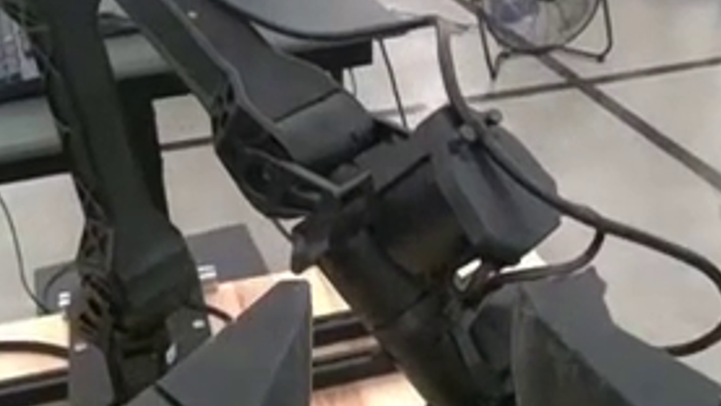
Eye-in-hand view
Operator: Depth of the spot at pixel (605, 61) from the viewer in m? Use a full sentence.
Robot: Looking through the camera, the spot at pixel (605, 61) is about 3.64m away.
Operator: closer one? the spot at pixel (594, 105) / the spot at pixel (571, 188)
Use a full sentence.
Robot: The nearer to the camera, of the spot at pixel (594, 105) and the spot at pixel (571, 188), is the spot at pixel (571, 188).
Operator: What's the distance from my viewpoint to the spot at pixel (685, 173) in m? Use a full sentence.
Robot: Looking through the camera, the spot at pixel (685, 173) is about 2.77m away.
Operator: What's the range from the camera to the spot at pixel (6, 297) in m? Use a full sentence.
Robot: From the lens, the spot at pixel (6, 297) is about 2.27m away.
Operator: whats closer to the camera the spot at pixel (553, 139) or the spot at pixel (193, 324)
Use a full sentence.
Robot: Between the spot at pixel (553, 139) and the spot at pixel (193, 324), the one more in the foreground is the spot at pixel (193, 324).
Operator: Compute the norm of the vector from the spot at pixel (553, 139) to the spot at pixel (571, 188). (Unit: m) Use a full sentence.
Robot: The distance from the spot at pixel (553, 139) to the spot at pixel (571, 188) is 0.36m.
Operator: For the log: distance between the spot at pixel (594, 105) and the spot at pixel (193, 324) in m? Use a full sentence.
Robot: The real-world distance between the spot at pixel (594, 105) and the spot at pixel (193, 324) is approximately 2.78m.
Operator: Measure how far the spot at pixel (685, 173) and the spot at pixel (6, 297) are from each other. (Unit: m) Use a full sentence.
Robot: Measured point to point, the spot at pixel (685, 173) and the spot at pixel (6, 297) are 2.11m apart.
